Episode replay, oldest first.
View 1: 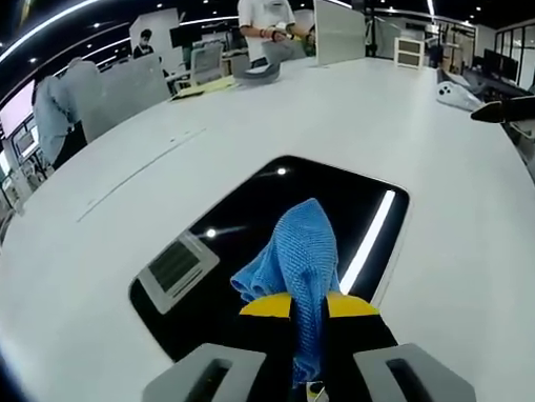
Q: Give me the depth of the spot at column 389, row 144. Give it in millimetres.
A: 263 mm
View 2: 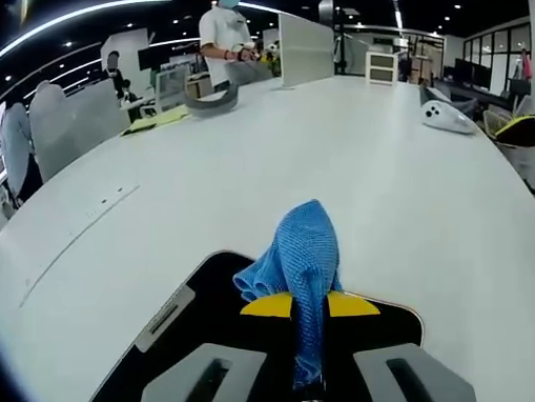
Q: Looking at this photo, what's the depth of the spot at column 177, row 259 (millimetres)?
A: 177 mm
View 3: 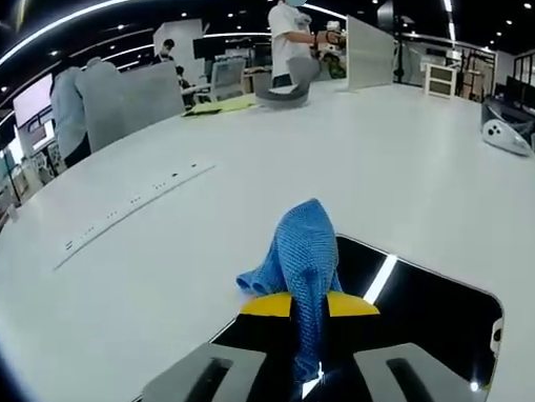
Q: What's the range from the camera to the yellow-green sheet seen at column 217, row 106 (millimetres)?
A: 751 mm
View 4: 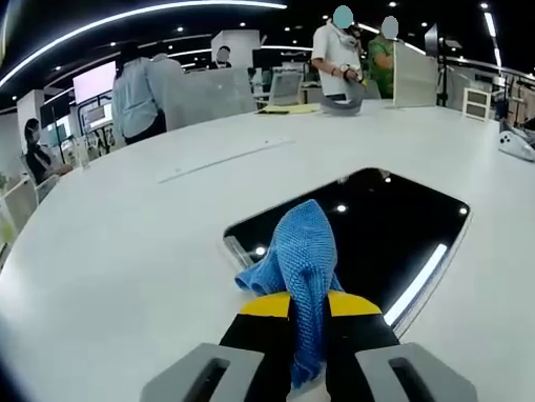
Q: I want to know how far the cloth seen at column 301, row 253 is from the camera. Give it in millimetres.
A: 117 mm
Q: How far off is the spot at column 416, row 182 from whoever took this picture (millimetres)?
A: 238 mm
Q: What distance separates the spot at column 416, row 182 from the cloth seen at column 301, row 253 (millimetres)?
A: 215 mm
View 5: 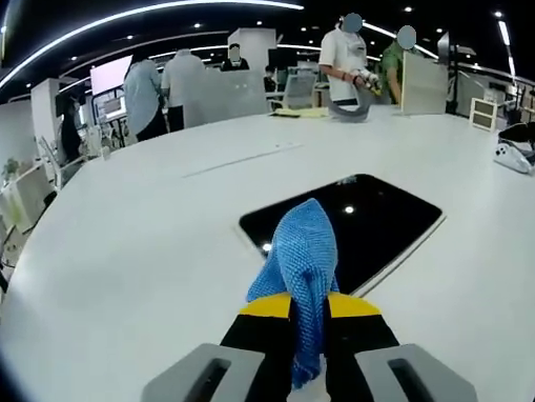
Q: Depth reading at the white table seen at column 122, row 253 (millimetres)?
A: 235 mm
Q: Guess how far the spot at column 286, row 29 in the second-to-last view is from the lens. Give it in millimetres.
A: 4807 mm
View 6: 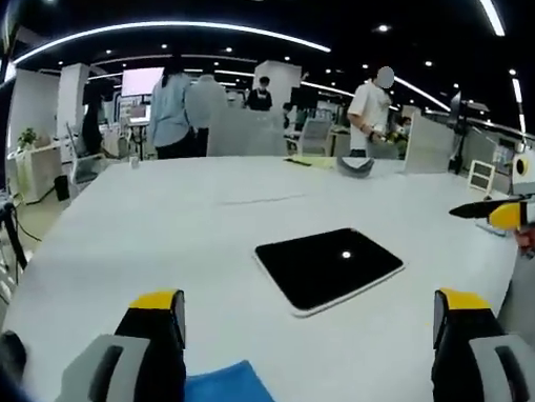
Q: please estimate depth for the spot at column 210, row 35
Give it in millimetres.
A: 3845 mm
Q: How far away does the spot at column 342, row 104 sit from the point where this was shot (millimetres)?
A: 5553 mm
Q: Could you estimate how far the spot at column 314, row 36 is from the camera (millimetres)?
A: 3528 mm
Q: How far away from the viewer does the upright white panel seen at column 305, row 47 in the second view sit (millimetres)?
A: 931 mm
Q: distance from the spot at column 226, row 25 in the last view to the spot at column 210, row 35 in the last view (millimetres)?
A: 1421 mm
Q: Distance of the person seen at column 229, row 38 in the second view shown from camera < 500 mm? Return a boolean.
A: false
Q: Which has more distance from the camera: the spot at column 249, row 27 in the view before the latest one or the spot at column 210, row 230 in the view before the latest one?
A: the spot at column 249, row 27 in the view before the latest one
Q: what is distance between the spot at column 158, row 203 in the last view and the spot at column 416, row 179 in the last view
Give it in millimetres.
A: 1186 mm
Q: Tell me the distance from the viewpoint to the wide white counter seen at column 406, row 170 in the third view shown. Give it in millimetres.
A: 244 mm
